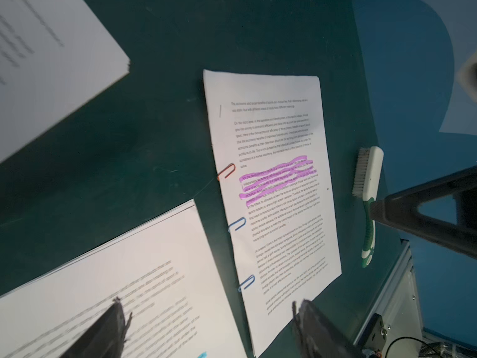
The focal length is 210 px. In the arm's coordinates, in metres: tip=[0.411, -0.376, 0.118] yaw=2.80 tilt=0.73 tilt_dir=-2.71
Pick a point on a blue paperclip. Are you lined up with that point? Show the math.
Blue paperclip: at (251, 277)
Where the gripper would land if it went straight down: (147, 251)
Offset right in the picture: about 0.120 m
Offset up in the picture: about -0.045 m
Picture right, in the arm's axes = (cos(yaw), sin(yaw)) = (cos(2.80), sin(2.80)) = (-0.942, 0.335)
Picture up, in the arm's axes = (-sin(yaw), cos(yaw)) = (-0.335, -0.942)
Move = offset right * picture right + offset up * picture up = 0.120 * (-0.942, 0.335) + (-0.045) * (-0.335, -0.942) = (-0.098, 0.083) m
Goal = tip + move = (0.411, -0.376) + (-0.098, 0.083) = (0.313, -0.293) m
Length of the move = sqrt((-0.098)^2 + 0.083^2) = 0.128 m
Lined up (within 0.02 m)? 0.128 >= 0.02, so no
